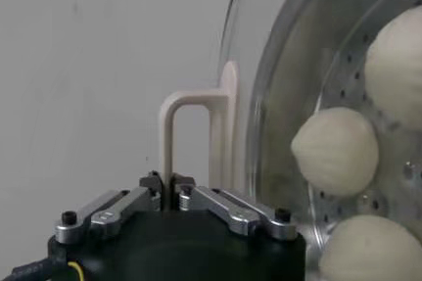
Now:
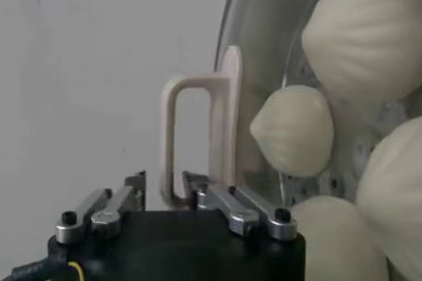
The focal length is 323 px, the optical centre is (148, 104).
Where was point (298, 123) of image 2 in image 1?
[344, 144]
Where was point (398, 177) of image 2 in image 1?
out of view
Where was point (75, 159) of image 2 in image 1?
[97, 162]
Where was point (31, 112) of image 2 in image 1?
[58, 112]
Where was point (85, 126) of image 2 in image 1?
[110, 131]
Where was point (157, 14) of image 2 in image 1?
[189, 27]
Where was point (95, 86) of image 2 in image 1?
[123, 92]
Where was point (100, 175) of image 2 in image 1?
[120, 180]
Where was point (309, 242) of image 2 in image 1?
[358, 258]
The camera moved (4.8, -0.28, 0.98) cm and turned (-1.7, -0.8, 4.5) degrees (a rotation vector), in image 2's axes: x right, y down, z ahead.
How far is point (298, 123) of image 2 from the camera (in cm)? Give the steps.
Same point in image 1: (344, 144)
Lens distortion: small
Corrected for the turn = (344, 144) rotated by (1.7, 0.8, -4.5) degrees = (352, 119)
Disparity in x = 352 − 298 = 54 px
Pixels from centre = 352 − 148 = 204 px
Depth = (focal length × move right − pixels from centre × move ahead) ÷ disparity = (323 × 4.8 − 204 × 0.98) ÷ 54 = (1550.4 − 199.92) ÷ 54 = 1350.48 ÷ 54 = 25.0 cm
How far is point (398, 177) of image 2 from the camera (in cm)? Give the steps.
Same point in image 1: out of view, so can't triangulate
Estimated depth ≈ 12.8 cm
